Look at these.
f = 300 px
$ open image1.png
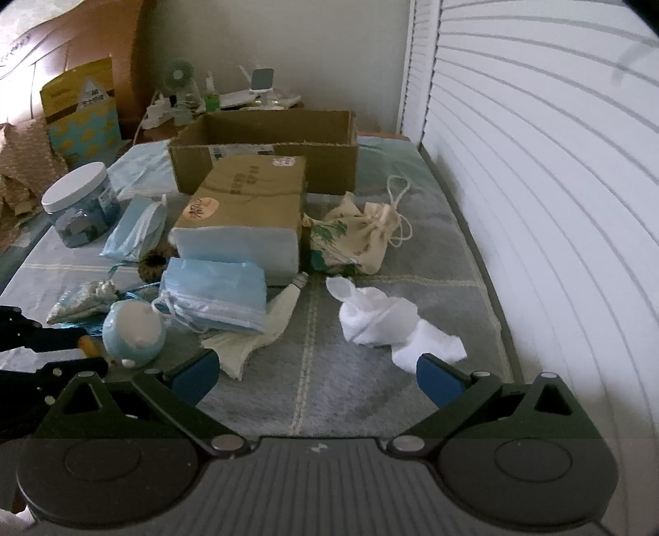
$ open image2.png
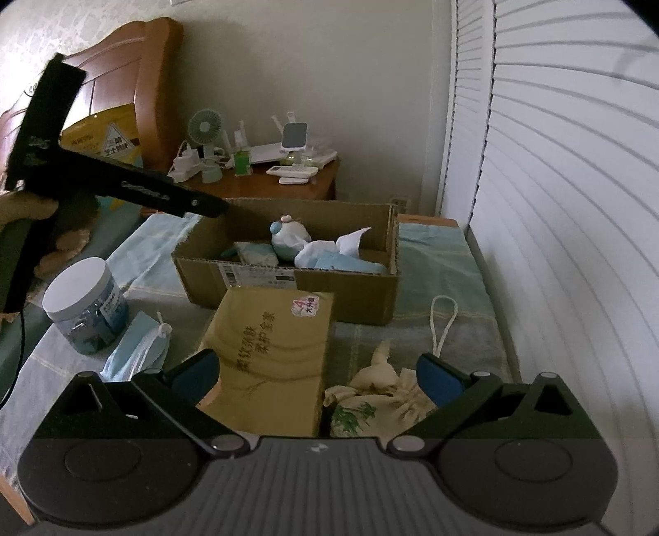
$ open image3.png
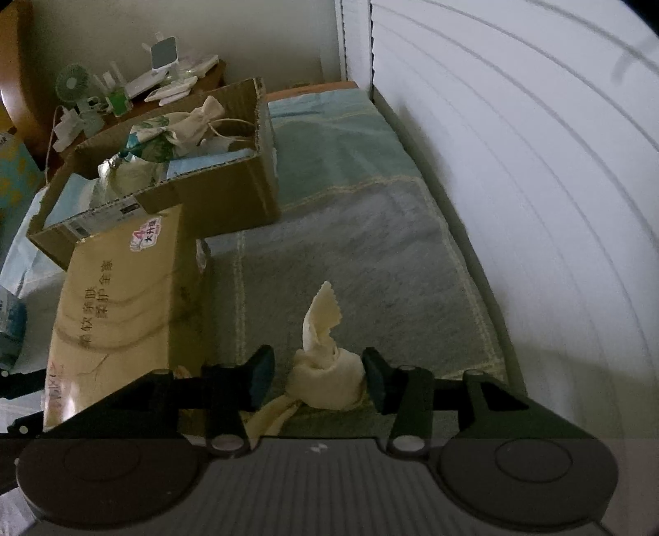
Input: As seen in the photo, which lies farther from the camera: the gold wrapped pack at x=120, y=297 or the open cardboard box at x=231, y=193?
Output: The open cardboard box
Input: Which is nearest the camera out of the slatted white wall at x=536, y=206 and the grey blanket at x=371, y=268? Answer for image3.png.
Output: The slatted white wall
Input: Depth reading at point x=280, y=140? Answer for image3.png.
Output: 0.280 m
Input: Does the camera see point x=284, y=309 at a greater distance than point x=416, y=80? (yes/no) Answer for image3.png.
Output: No
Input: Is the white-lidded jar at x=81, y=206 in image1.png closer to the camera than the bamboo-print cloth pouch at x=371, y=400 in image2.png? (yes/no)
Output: No
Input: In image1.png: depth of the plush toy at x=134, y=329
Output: 0.169 m
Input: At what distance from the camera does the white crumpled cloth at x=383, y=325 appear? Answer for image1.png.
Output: 0.182 m
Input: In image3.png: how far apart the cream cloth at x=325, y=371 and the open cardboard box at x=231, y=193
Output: 0.131 m
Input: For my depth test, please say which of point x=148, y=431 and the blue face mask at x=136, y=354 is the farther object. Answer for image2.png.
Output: The blue face mask at x=136, y=354
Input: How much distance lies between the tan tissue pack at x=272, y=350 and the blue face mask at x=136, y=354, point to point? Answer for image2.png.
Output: 0.148 m
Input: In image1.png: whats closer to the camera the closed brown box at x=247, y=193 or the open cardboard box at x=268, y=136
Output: The closed brown box
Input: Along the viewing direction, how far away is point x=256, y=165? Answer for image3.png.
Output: 0.177 m
